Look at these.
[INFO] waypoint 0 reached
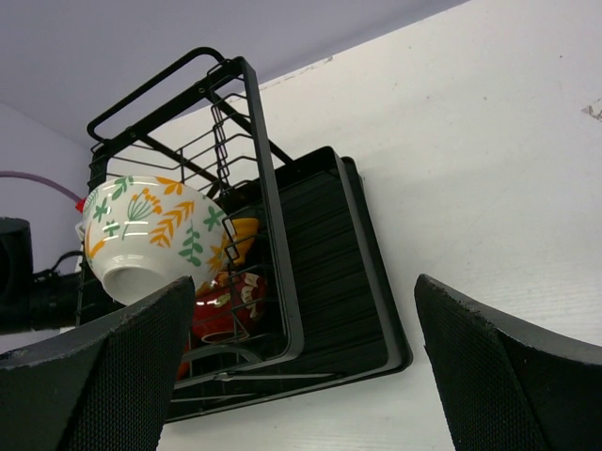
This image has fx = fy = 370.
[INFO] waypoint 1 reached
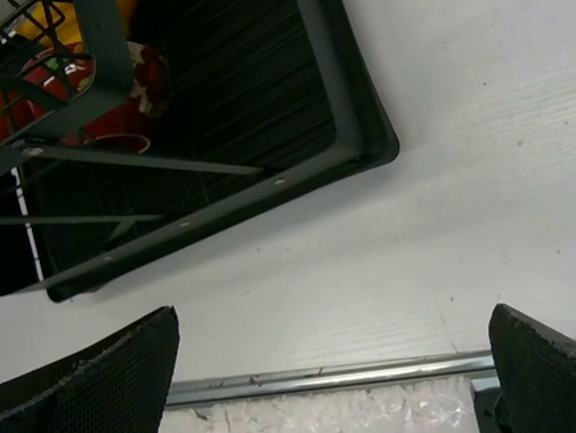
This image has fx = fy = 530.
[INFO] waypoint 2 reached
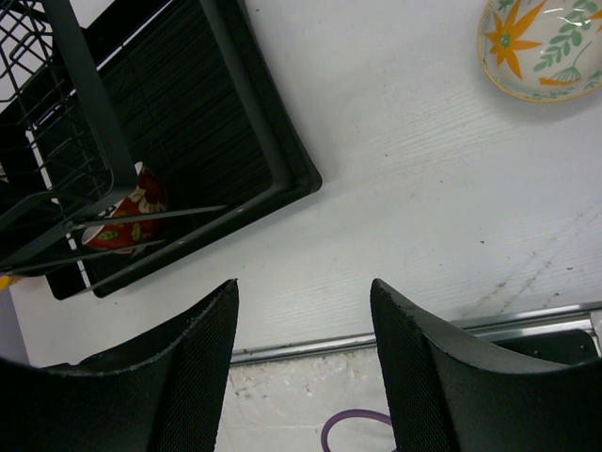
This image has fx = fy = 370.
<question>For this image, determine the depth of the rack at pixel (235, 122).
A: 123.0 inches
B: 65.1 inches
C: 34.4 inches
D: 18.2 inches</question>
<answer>D</answer>
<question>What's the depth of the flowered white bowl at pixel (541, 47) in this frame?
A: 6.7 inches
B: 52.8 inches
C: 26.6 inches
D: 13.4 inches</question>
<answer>D</answer>
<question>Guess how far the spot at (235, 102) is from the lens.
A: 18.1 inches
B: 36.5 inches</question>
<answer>A</answer>
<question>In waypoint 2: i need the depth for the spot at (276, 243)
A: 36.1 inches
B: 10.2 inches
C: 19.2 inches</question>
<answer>C</answer>
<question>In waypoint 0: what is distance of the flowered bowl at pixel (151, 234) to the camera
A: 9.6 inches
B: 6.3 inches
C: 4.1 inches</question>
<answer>A</answer>
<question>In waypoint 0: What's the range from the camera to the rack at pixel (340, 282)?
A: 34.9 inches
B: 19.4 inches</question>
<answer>B</answer>
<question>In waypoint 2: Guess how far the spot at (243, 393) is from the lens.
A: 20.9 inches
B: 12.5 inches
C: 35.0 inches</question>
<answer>A</answer>
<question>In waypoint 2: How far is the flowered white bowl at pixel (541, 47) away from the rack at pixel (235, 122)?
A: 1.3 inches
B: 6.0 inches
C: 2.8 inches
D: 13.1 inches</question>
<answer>D</answer>
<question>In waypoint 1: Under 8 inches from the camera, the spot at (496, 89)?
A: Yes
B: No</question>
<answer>B</answer>
